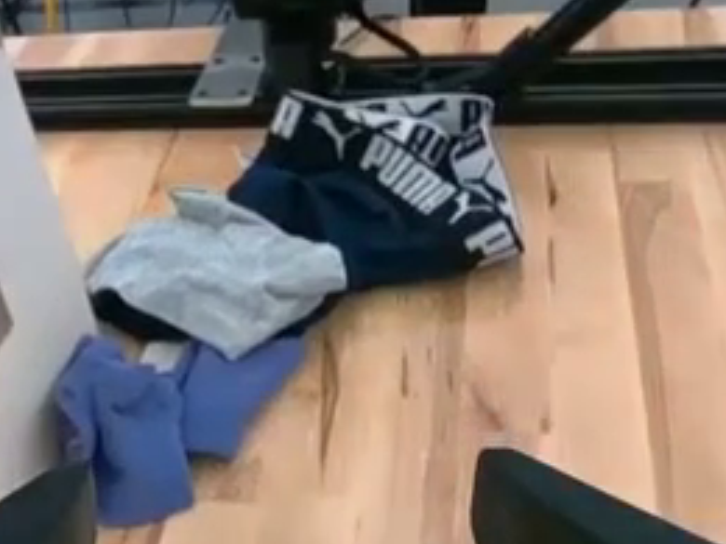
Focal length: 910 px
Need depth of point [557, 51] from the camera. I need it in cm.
Approximately 74.2 cm.
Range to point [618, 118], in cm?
Approximately 73.8 cm.
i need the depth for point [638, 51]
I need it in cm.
Approximately 79.3 cm.
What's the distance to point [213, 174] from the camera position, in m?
Approximately 0.710 m.
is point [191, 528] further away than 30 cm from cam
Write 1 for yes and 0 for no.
1
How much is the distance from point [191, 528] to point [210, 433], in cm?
Approximately 5.0 cm.
